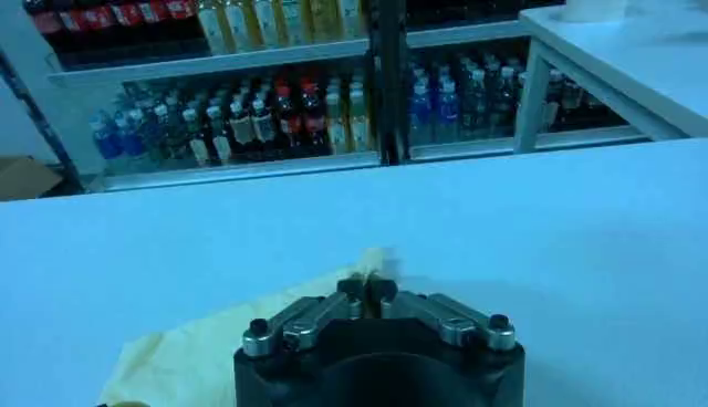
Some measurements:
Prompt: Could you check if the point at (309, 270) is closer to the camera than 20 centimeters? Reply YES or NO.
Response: NO.

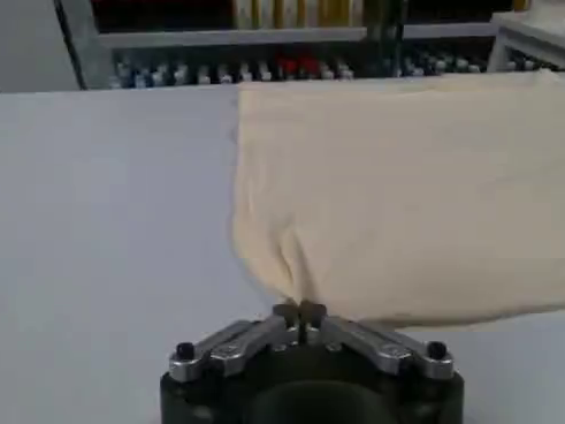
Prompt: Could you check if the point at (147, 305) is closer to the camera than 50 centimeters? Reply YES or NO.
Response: YES.

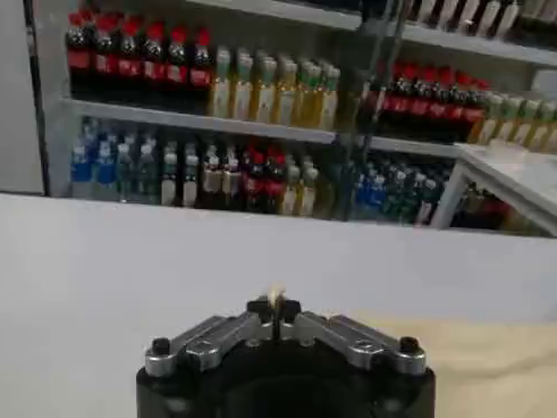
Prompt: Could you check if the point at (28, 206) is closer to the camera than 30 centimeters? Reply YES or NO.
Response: NO.

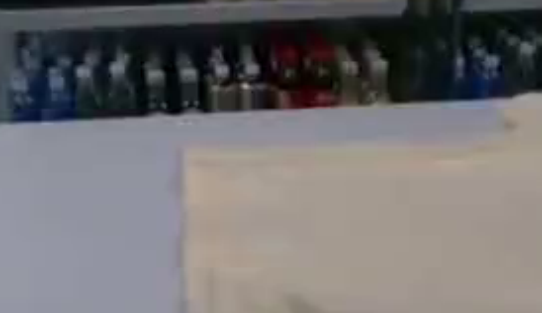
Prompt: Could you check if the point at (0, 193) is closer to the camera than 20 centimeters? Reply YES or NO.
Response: NO.

